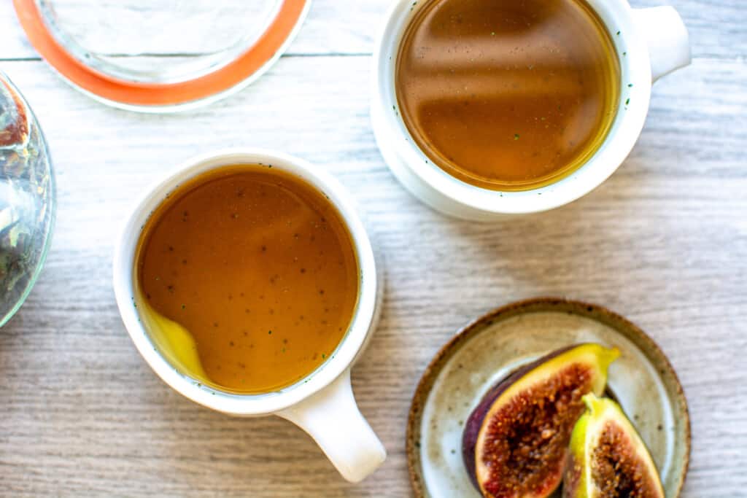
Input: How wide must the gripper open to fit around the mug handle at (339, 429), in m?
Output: 0.018 m.
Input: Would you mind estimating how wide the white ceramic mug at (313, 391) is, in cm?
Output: 7.9 cm.
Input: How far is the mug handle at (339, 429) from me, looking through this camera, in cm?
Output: 38.1 cm.
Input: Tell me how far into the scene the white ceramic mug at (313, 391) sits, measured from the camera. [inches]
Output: 14.9 in.
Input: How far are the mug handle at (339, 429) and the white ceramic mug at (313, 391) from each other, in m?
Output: 0.016 m.
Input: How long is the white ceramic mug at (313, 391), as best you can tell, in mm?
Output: 119 mm.
